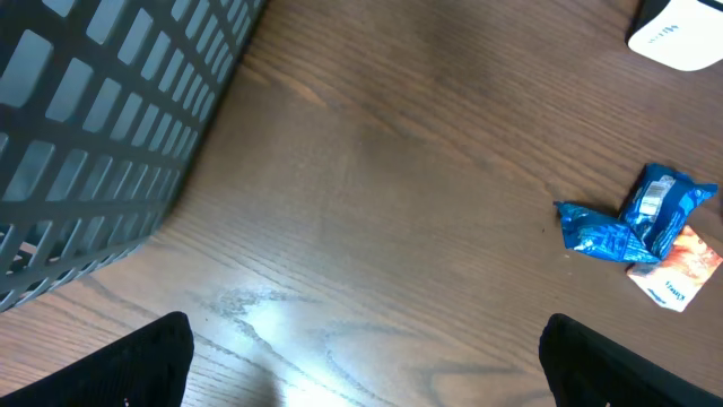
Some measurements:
Input: Does the grey basket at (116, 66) sit on the left-hand side of the gripper in this picture? Answer yes or no.
Output: Yes.
Input: Does the blue packet at (669, 196) sit on the left-hand side of the gripper in this picture? Answer yes or no.
Output: No.
Input: In the robot's wrist image, does the tool tip move up or down to aim at the grey basket?
Output: Up.
Input: Teleop check — nudging the hand 0.05 meters forward, would it still be short of the grey basket? Answer yes or no.
Output: Yes.
Input: Along the direction of approach, how far does the blue packet at (669, 196) lie ahead of the tips in metres?
Output: 0.254 meters.
